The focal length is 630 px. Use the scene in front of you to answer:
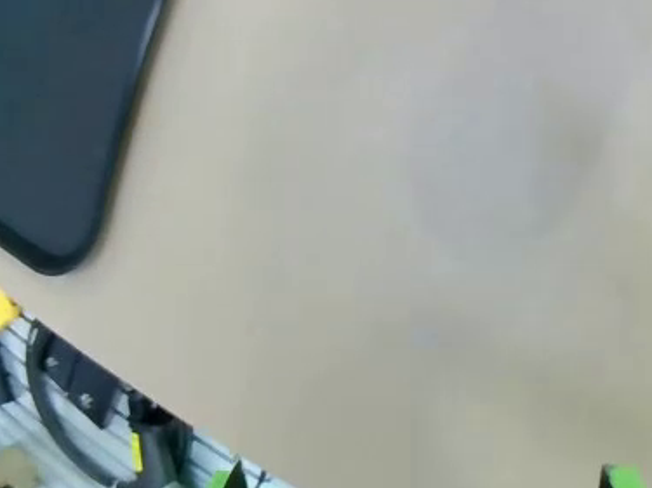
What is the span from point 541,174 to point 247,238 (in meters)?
0.173

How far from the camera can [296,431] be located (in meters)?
0.374

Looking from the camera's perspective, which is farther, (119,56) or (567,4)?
(119,56)

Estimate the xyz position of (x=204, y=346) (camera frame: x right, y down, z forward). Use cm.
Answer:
(-7.9, 6.4, 39.6)

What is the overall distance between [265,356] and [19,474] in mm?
528

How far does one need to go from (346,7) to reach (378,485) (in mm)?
275

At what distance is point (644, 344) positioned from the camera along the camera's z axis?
285 millimetres

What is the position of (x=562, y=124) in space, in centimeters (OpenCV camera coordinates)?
(11.4, -6.1, 29.2)

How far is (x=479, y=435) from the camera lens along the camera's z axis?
12.86 inches

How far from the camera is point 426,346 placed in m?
0.334

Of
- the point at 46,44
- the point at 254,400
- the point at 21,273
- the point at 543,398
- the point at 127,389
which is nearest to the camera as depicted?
the point at 543,398

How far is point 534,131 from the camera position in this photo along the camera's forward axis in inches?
11.74

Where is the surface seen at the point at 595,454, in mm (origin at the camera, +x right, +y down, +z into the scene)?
(142, 111, 300)

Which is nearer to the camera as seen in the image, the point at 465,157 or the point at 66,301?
the point at 465,157

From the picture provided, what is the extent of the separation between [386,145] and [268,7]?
0.111 m

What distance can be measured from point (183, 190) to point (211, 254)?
44 millimetres

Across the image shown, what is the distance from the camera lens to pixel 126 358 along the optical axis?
427mm

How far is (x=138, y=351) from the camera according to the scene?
42.2 centimetres

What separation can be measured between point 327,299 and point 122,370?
174mm

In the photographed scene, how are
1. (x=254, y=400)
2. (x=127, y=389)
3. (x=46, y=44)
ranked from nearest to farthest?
(x=254, y=400) < (x=46, y=44) < (x=127, y=389)

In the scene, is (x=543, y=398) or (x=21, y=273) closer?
(x=543, y=398)

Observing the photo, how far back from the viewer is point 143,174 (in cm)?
40.3

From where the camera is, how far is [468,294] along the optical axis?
32.1cm
